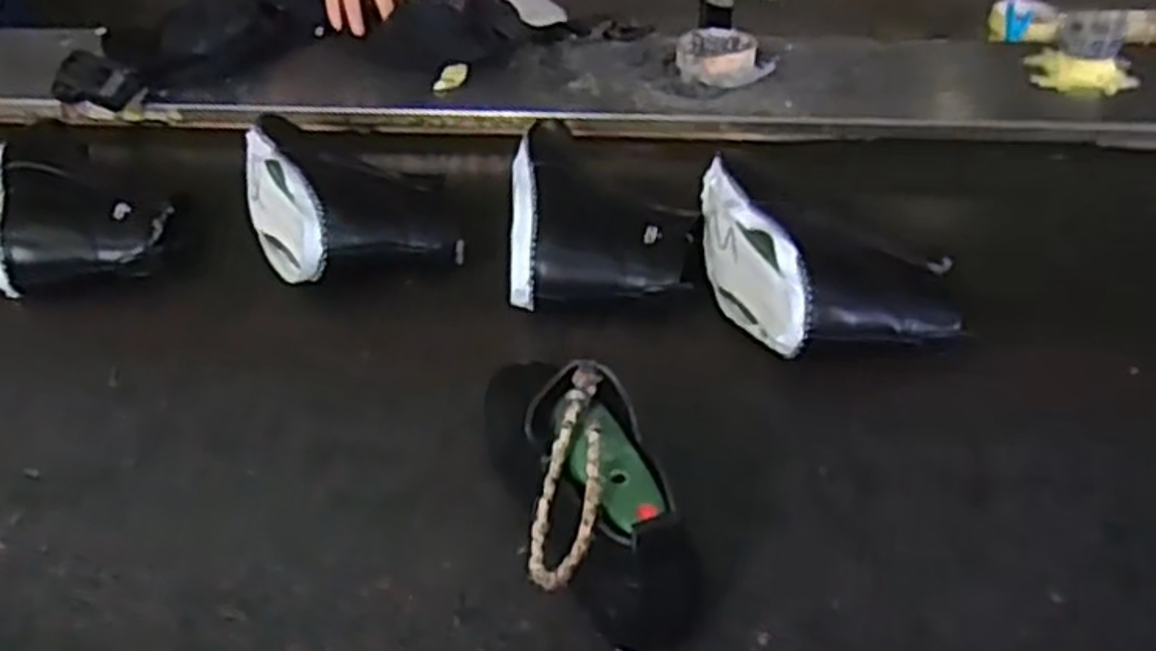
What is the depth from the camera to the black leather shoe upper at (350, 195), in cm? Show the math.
Opposite edges: (247, 210), (451, 211)
Actual span across the view: about 18.6 cm
Span in the image = sqrt((451 - 247)^2 + (211 - 210)^2) = 204 px
Focal length: about 980 px
Depth = focal length * actual span / span in the image = 980 * 18.6 / 204 = 89.4 cm
